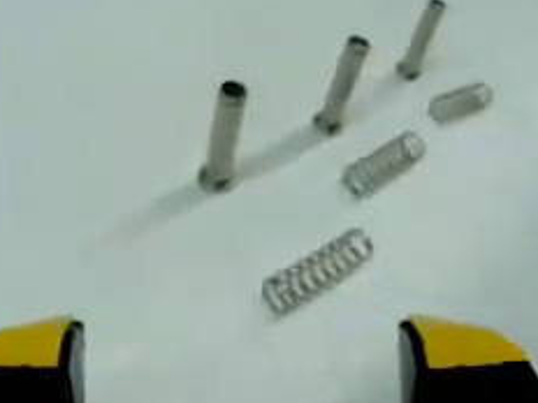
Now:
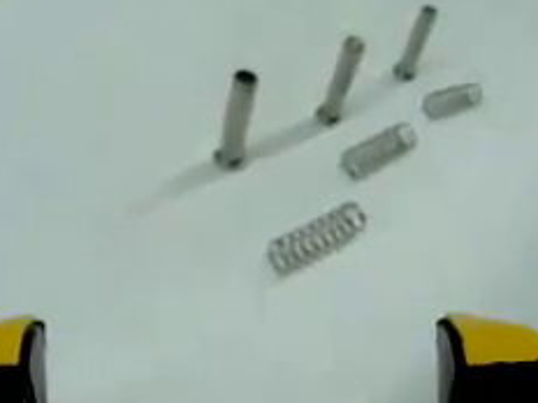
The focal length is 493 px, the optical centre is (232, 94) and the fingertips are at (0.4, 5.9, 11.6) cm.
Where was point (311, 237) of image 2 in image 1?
[311, 271]
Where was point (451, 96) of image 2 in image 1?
[459, 98]
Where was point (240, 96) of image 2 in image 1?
[226, 110]
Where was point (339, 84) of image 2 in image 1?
[340, 89]
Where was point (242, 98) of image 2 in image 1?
[229, 113]
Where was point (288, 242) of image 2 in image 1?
[285, 278]
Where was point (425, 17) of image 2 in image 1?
[432, 11]
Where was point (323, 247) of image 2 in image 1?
[324, 281]
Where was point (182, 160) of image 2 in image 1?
[165, 181]
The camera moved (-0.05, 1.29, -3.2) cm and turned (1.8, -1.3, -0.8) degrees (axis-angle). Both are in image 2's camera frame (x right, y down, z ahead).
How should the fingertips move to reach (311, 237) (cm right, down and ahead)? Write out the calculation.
Same point in image 1: (311, 271)
Lens distortion: small
With the camera's turn undone = (311, 271) rotated by (-1.8, 1.3, 0.8) degrees = (321, 291)
Disparity in y = 291 - 237 = 54 px
Pixels from centre = 291 - 94 = 197 px
Depth = (focal length × move down - pixels from centre × move ahead) / disparity = (493 × 1.29 - 197 × (-3.2)) / 54 = (635.97 - (-630.4)) / 54 = 1266.37 / 54 = 23.5 cm
Right of the camera ≈ 3.9 cm
Down from the camera ≈ 7.1 cm
From the fingertips = (right, down, depth) - fingertips = (3.9, 7.1, 23.5) - (0.4, 5.9, 11.6) = (3.5, 1.2, 11.9) cm
Between the fingers? no
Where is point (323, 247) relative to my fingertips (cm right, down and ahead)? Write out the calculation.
Same point in image 1: (324, 281)
Lens distortion: too large to triangulate
Depth by eye ≈ 22.6 cm
Right of the camera ≈ 4.3 cm
Down from the camera ≈ 7.3 cm
From the fingertips = (right, down, depth) - fingertips = (4.3, 7.3, 22.6) - (0.4, 5.9, 11.6) = (3.9, 1.4, 11.0) cm
Between the fingers? no
